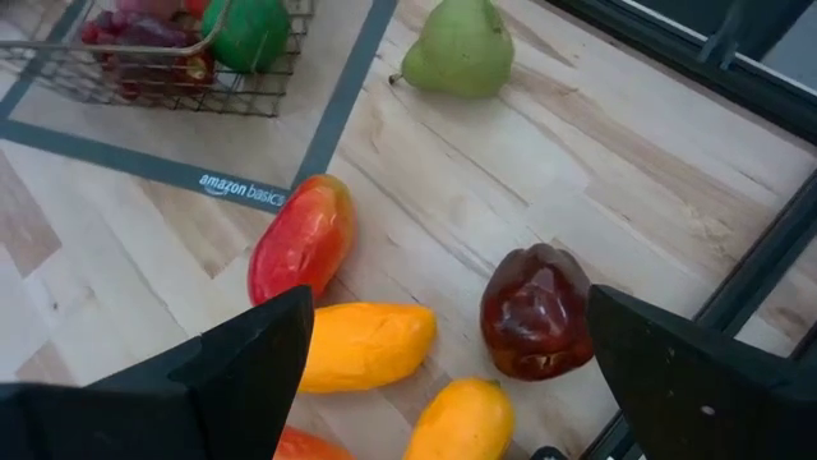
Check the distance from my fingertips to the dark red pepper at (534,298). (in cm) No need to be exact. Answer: 15
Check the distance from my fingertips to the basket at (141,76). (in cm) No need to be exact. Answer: 43
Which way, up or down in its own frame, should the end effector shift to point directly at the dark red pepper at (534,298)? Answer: down
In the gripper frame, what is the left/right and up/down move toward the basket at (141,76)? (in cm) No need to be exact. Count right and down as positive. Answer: (-27, -6)
